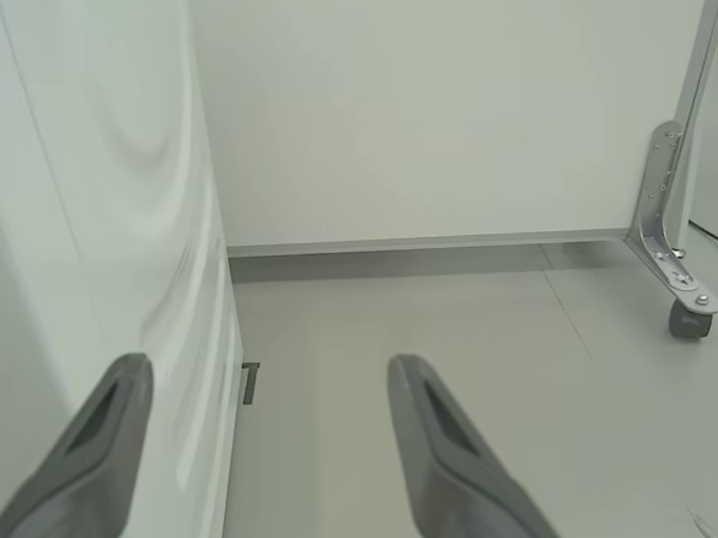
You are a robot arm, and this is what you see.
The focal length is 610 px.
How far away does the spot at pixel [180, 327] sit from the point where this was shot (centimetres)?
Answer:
45.0cm.
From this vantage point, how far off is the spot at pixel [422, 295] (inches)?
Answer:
37.5in.
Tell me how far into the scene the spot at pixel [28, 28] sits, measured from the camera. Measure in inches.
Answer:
8.9in.
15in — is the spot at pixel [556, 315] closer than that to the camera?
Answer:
No.
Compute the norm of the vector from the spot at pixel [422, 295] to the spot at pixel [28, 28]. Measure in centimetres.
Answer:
77.2cm.
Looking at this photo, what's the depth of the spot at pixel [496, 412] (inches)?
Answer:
29.2in.
